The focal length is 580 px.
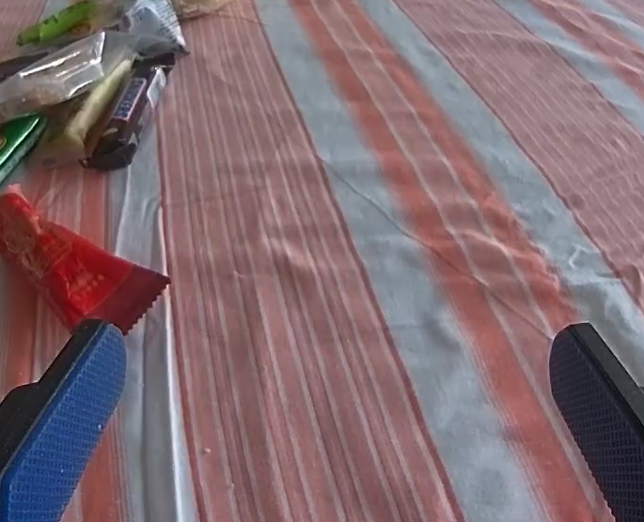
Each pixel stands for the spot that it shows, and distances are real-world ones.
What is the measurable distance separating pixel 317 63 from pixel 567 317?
0.759 ft

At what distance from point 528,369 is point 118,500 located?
0.159 meters

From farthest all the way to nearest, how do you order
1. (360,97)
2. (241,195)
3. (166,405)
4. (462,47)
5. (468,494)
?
(462,47)
(360,97)
(241,195)
(166,405)
(468,494)

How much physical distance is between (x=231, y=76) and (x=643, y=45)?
0.312 metres

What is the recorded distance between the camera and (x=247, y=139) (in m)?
0.314

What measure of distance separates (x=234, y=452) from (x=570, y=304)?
0.488 ft

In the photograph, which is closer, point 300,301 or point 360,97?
point 300,301

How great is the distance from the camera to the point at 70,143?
29.8 centimetres

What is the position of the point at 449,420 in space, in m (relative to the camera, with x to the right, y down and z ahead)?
(0.046, 0.059, 0.204)

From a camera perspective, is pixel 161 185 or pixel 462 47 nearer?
pixel 161 185

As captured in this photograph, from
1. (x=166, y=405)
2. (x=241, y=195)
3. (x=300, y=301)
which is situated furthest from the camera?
(x=241, y=195)

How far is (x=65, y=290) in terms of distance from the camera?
0.695 feet

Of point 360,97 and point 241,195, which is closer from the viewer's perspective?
point 241,195

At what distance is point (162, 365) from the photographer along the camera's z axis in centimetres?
22.3

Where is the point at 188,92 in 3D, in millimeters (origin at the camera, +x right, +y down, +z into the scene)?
(-85, -105, 349)

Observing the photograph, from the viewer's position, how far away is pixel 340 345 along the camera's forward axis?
228mm

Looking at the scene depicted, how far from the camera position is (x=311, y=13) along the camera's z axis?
1.366 feet

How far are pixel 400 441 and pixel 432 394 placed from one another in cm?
2.3

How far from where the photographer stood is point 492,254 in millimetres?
253

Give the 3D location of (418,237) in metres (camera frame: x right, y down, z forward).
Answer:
(0.044, -0.011, 0.264)

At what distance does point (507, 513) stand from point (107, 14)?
0.424m

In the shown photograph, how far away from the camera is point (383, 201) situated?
27.9 cm

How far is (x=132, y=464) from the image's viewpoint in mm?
195
